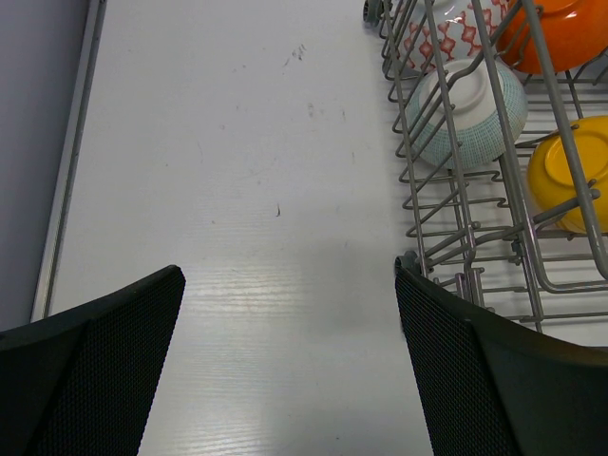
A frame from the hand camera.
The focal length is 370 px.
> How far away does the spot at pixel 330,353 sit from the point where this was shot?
36.0 cm
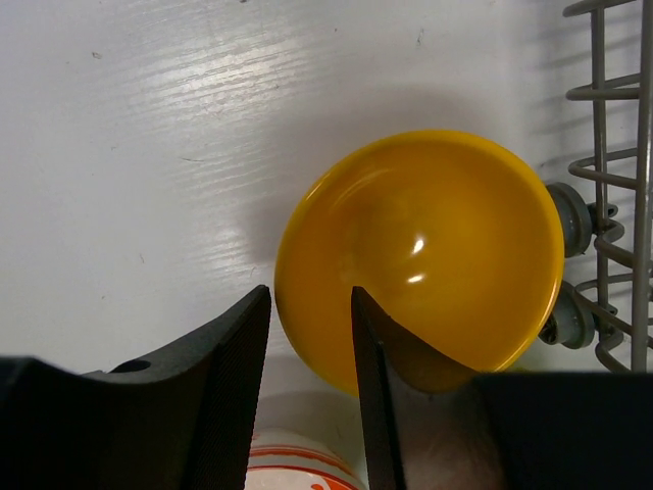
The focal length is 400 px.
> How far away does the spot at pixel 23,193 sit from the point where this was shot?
18.2 cm
